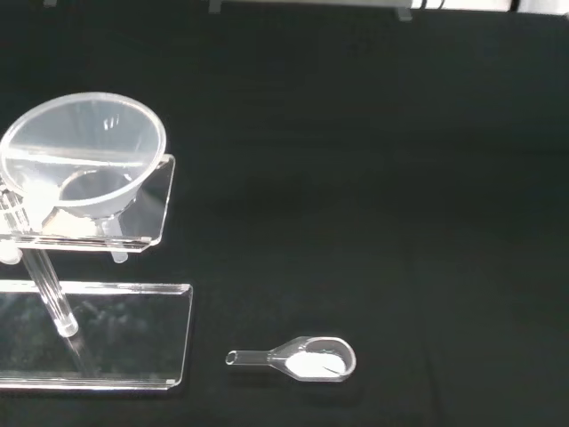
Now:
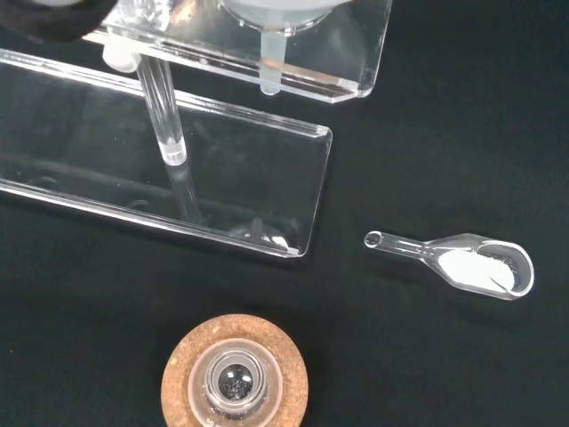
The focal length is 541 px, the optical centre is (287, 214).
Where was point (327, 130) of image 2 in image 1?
[189, 286]
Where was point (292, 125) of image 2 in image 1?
[161, 289]
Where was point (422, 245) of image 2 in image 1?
[269, 353]
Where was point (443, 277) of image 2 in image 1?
[290, 375]
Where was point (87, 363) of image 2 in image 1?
out of view
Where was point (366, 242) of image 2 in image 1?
[227, 361]
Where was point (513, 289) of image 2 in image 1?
[343, 372]
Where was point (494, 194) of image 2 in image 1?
[320, 307]
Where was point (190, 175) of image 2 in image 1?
[84, 342]
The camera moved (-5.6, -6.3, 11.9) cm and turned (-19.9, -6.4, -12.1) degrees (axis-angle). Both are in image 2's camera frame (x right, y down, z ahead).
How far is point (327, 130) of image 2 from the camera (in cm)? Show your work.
Same point in image 1: (189, 286)
Lens distortion: small
With the camera's turn undone = (189, 286) rotated by (19.9, 6.4, 12.1) degrees = (256, 81)
Shift in x = 256 − 327 = -71 px
Pixels from centre = 256 − 287 = -31 px
Depth = (focal length × move right − pixels from centre × move ahead) / shift = (541 × (-5.6) − (-31) × 11.9) / (-71) = (-3029.6 − (-368.9)) / (-71) = -2660.7 / (-71) = 37.5 cm
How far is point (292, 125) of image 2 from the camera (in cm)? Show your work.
Same point in image 1: (161, 289)
Lens distortion: small
With the camera's turn undone = (161, 289) rotated by (19.9, 6.4, 12.1) degrees = (229, 79)
Shift in x = 229 − 292 = -63 px
Pixels from centre = 229 − 287 = -58 px
Depth = (focal length × move right − pixels from centre × move ahead) / shift = (541 × (-5.6) − (-58) × 11.9) / (-63) = (-3029.6 − (-690.2)) / (-63) = -2339.4 / (-63) = 37.1 cm
